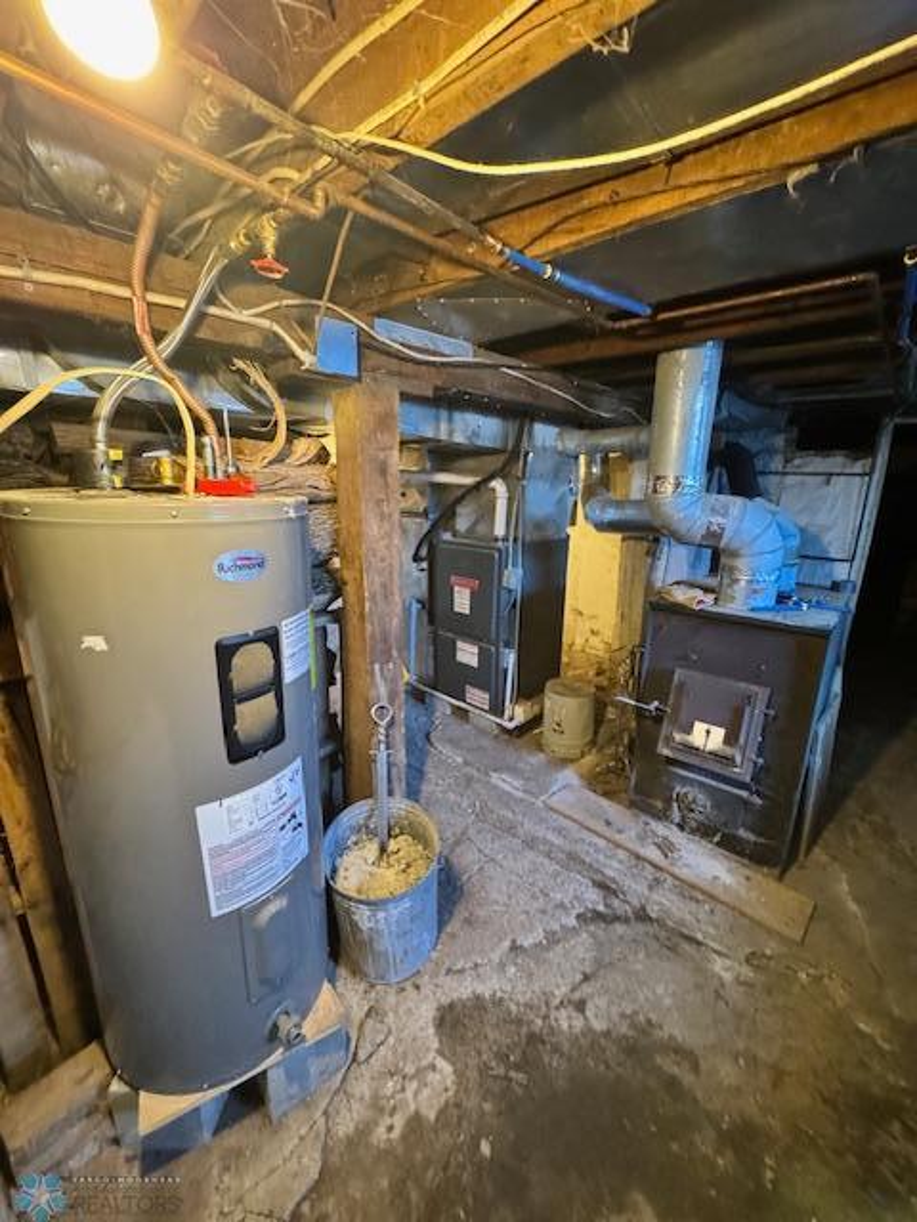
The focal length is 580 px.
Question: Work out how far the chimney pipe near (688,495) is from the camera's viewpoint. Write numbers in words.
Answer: one hundred sixty-three centimetres

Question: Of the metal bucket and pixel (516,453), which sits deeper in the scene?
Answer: pixel (516,453)

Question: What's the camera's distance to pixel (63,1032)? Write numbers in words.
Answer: one hundred fifteen centimetres

